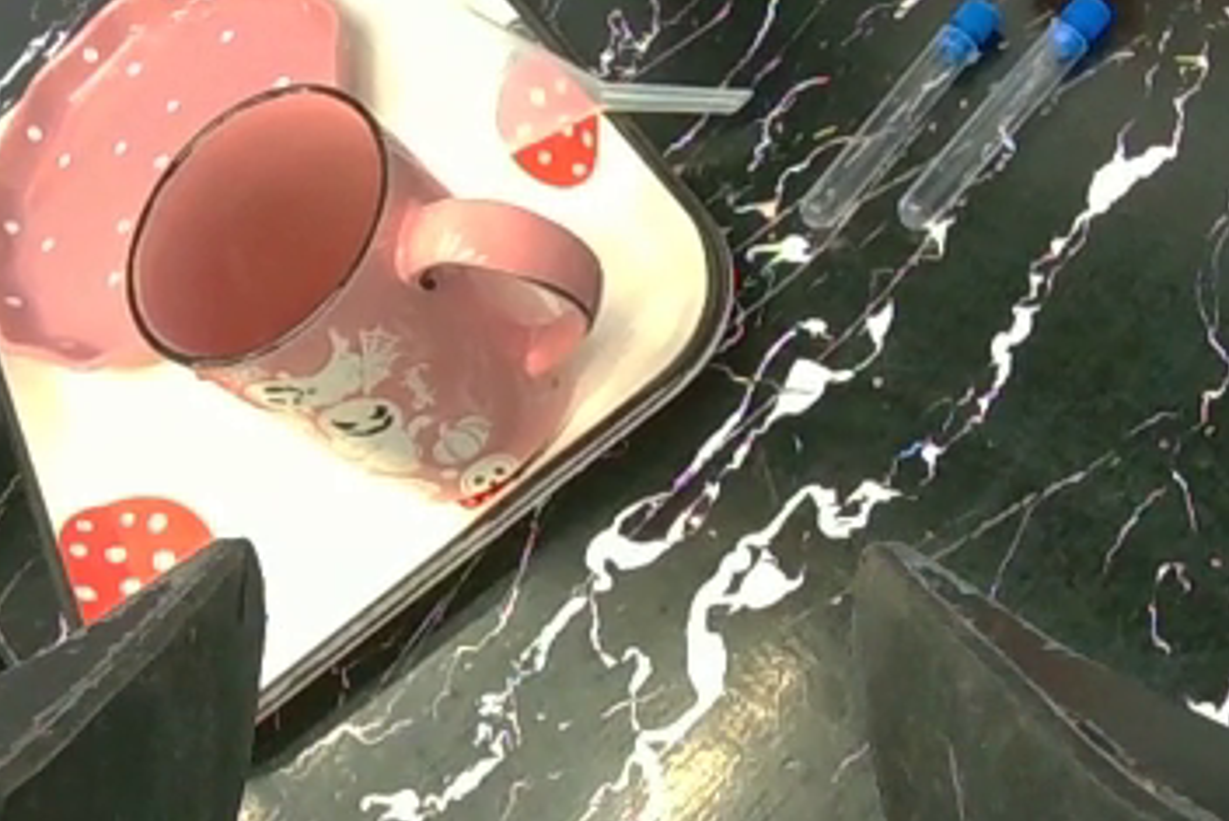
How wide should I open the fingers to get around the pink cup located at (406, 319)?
Around 0.075 meters across.
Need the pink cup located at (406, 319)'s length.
That's around 0.137 meters.
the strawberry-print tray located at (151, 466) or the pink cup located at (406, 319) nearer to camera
The pink cup.
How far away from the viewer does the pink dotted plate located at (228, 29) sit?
Its depth is about 0.590 meters.
